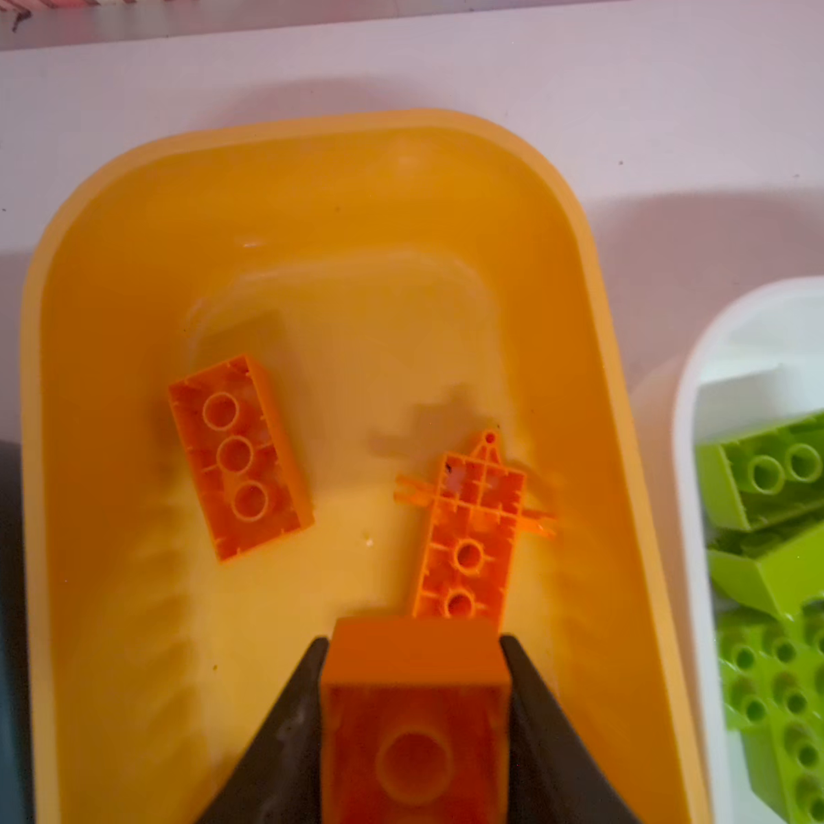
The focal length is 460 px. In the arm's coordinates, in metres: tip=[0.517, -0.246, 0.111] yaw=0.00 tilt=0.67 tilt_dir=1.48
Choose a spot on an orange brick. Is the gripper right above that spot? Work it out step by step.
Orange brick: at (413, 741)
Going straight down, the gripper lands at: (410, 671)
Offset right in the image ≈ -0.001 m
Offset up in the image ≈ -0.002 m
Image right, in the arm's axes = (cos(yaw), sin(yaw)) = (cos(0.00), sin(0.00)) = (1.000, 0.000)
Image up, in the arm's axes = (-sin(yaw), cos(yaw)) = (0.000, 1.000)
Move = offset right * image right + offset up * image up = -0.001 * (1.000, 0.000) + (-0.002) * (0.000, 1.000) = (-0.001, -0.002) m
Target = tip + move = (0.517, -0.246) + (-0.001, -0.002) = (0.516, -0.248) m
Distance to move = sqrt((-0.001)^2 + (-0.002)^2) = 0.002 m
Lined up (within 0.02 m)? 0.002 < 0.02, so yes
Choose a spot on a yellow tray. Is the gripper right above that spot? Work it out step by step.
Yellow tray: at (107, 643)
Going straight down, the gripper lands at: (410, 671)
Offset right in the image ≈ -0.083 m
Offset up in the image ≈ -0.005 m (measured parallel to the ground, though from here the point appears above the landing spot)
Image right, in the arm's axes = (cos(yaw), sin(yaw)) = (cos(0.00), sin(0.00)) = (1.000, 0.000)
Image up, in the arm's axes = (-sin(yaw), cos(yaw)) = (0.000, 1.000)
Move = offset right * image right + offset up * image up = -0.083 * (1.000, 0.000) + (-0.005) * (0.000, 1.000) = (-0.083, -0.005) m
Target = tip + move = (0.517, -0.246) + (-0.083, -0.005) = (0.434, -0.251) m
Distance to move = sqrt((-0.083)^2 + (-0.005)^2) = 0.083 m
Lined up (within 0.02 m)? 0.083 >= 0.02, so no
